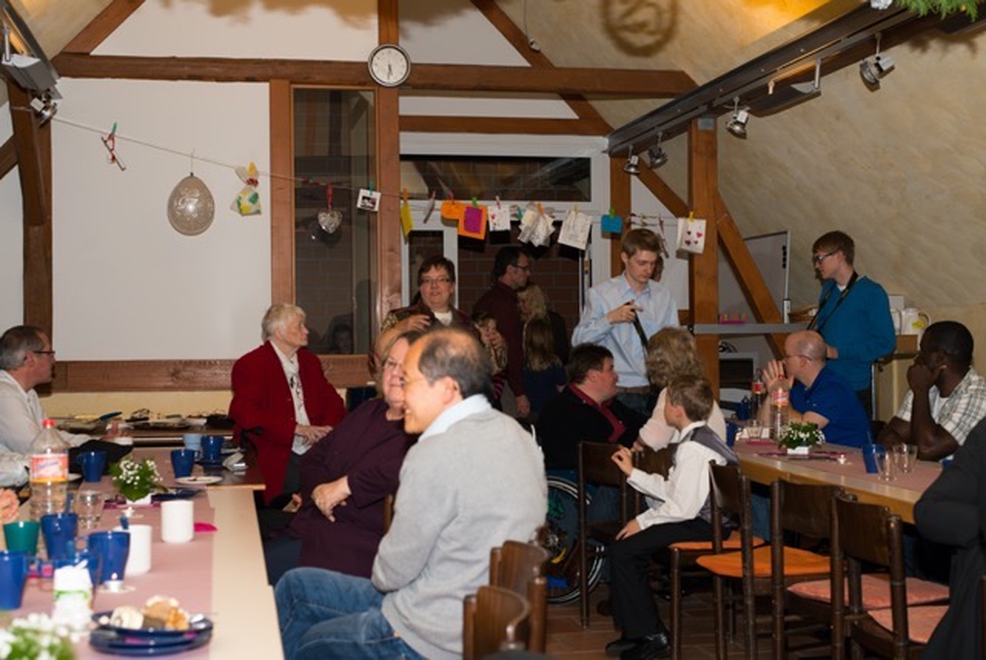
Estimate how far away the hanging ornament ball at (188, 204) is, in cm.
783.6
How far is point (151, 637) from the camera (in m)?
2.119
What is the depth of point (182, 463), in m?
4.516
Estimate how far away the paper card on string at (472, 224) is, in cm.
866.8
